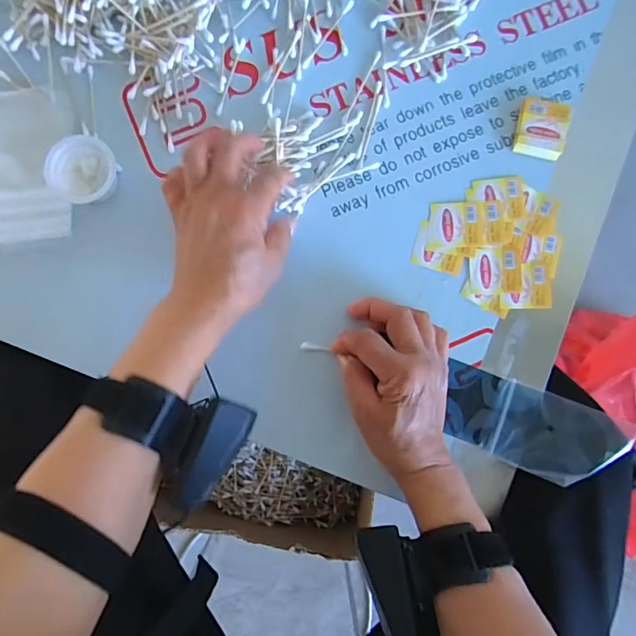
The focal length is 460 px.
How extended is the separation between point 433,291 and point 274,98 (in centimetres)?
21.5

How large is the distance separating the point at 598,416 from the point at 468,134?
25.9 centimetres

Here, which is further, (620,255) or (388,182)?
(620,255)

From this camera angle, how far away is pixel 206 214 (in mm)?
319

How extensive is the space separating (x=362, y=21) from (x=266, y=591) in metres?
0.849

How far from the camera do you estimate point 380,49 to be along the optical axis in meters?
0.407

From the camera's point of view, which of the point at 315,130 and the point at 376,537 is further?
the point at 315,130

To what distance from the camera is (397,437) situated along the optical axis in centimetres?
32.6

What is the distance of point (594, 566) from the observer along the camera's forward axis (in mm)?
336

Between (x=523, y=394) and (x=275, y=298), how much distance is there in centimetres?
22.0

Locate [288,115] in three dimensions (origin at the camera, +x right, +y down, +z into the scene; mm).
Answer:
(-25, -173, 395)

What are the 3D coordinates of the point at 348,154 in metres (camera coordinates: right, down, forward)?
(0.026, -0.141, 0.397)

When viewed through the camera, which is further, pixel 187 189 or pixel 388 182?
pixel 388 182

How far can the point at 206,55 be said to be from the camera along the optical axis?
0.395 m

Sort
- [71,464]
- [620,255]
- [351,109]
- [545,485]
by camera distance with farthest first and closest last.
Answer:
[620,255], [351,109], [545,485], [71,464]

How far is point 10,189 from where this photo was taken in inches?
15.03

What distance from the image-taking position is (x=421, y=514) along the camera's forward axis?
12.54 inches

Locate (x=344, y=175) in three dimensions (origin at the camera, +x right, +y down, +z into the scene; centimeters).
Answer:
(2.3, -12.3, 39.8)

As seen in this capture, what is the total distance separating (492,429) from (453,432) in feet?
0.103

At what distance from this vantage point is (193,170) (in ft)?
1.069

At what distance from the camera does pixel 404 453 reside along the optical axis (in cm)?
32.7

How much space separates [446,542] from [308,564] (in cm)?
58.8

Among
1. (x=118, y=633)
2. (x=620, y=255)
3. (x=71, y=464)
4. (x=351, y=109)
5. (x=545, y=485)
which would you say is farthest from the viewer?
(x=620, y=255)
